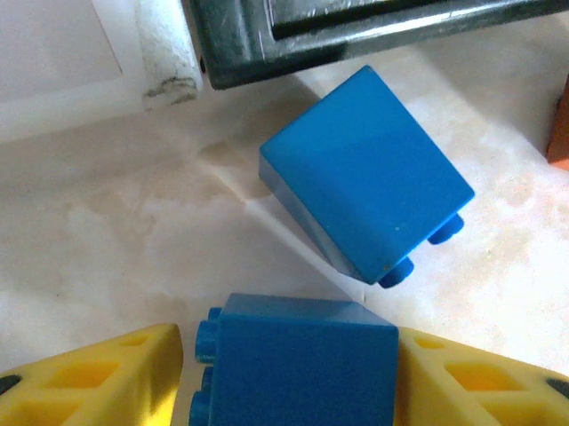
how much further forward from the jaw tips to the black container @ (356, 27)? The black container @ (356, 27) is 19 millimetres ahead.
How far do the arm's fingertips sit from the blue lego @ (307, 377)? Estimated at 24 millimetres.
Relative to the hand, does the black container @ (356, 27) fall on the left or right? Right!
